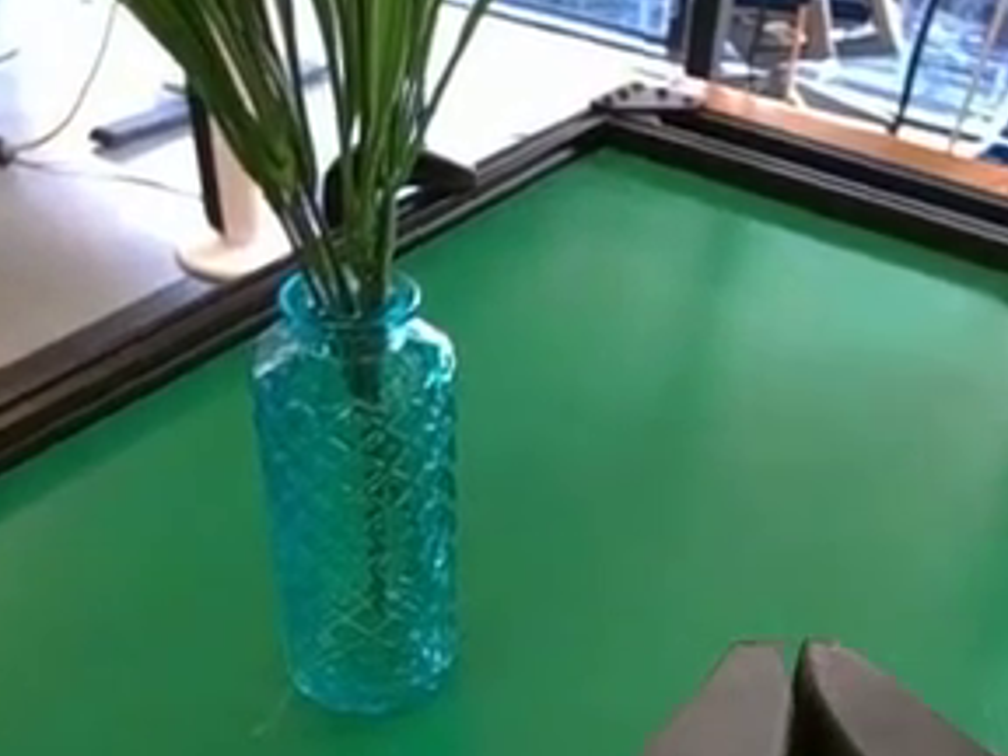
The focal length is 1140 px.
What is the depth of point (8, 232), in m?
2.42
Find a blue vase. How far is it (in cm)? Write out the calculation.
Location: (351, 372)
Endpoints: (268, 496), (454, 493)
Apparent size = √((454 - 268)² + (496 - 493)²) = 186 px
Actual size ≈ 4.9 cm
Depth = focal length × actual size / apparent size = 1140 × 4.9 / 186 = 30.0 cm
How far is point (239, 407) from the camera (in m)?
0.47
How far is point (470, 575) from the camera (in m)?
0.41
